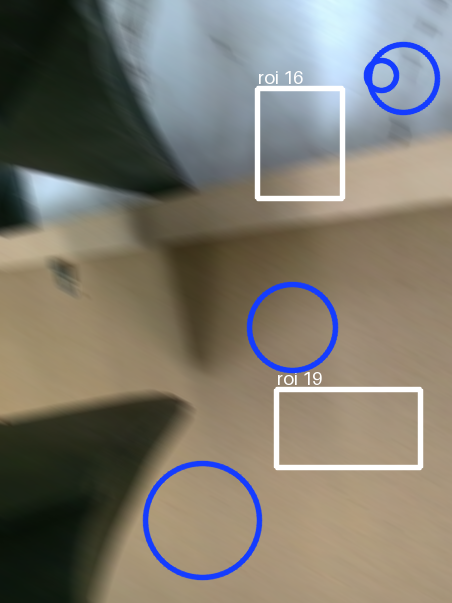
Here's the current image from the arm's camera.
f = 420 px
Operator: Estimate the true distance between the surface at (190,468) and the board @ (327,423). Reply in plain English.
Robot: That's roughly 75 millimeters.
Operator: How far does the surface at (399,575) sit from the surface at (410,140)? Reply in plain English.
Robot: Best guess: 155 millimeters.
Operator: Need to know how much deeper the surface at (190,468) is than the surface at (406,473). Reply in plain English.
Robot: Estimated 49 millimeters.
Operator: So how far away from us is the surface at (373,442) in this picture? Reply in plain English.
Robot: The depth is 142 millimeters.
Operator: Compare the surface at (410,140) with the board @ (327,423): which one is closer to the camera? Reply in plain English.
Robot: Looks like the surface at (410,140).
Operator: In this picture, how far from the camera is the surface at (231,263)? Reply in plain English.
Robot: I'd say 148 millimeters.
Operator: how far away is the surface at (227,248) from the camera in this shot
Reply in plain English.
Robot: Depth: 147 millimeters.
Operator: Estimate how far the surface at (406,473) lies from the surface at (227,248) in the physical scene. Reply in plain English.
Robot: Roughly 99 millimeters.
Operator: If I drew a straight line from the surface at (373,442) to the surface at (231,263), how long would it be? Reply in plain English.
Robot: It comes to 80 millimeters.
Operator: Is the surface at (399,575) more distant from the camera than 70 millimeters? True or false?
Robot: true
